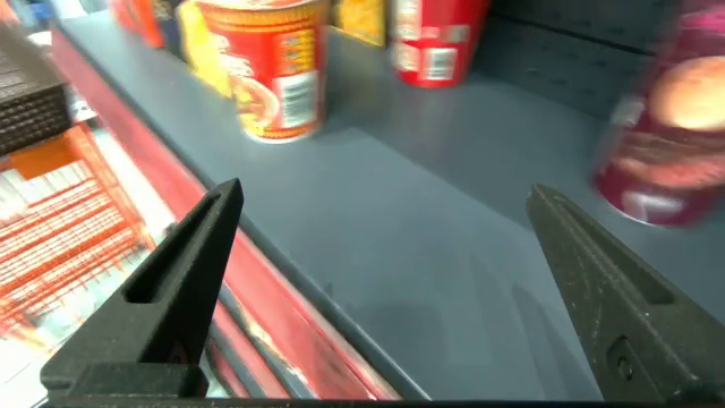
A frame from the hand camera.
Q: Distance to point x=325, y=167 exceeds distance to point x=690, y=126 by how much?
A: about 7.9 cm
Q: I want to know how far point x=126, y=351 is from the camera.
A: about 6.3 cm
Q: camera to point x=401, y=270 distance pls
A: about 18.7 cm
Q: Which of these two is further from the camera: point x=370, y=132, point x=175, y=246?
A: point x=370, y=132
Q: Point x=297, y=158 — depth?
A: about 25.4 cm
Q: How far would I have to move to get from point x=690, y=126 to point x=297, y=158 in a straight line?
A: about 21.2 cm
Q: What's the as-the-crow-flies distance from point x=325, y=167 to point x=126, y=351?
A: about 19.0 cm
